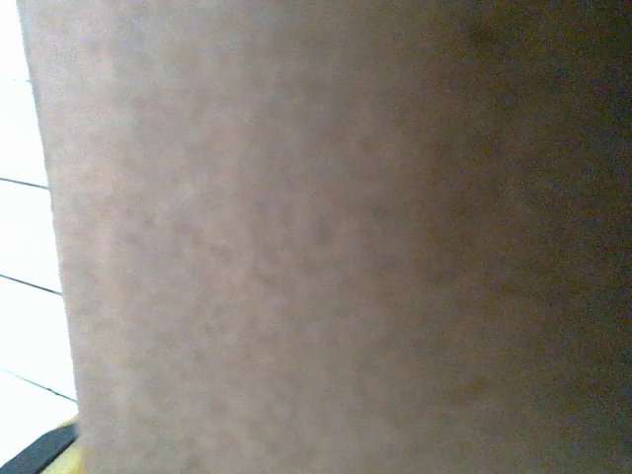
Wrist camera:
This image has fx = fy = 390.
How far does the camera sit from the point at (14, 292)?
40.0cm
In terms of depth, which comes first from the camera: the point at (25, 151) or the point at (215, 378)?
the point at (215, 378)
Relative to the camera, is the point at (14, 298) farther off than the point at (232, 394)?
yes
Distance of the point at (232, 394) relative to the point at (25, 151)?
47.5cm
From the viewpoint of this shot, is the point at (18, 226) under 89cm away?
yes
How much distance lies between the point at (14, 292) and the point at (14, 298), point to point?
0.6cm
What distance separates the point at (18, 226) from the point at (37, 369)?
14.7cm
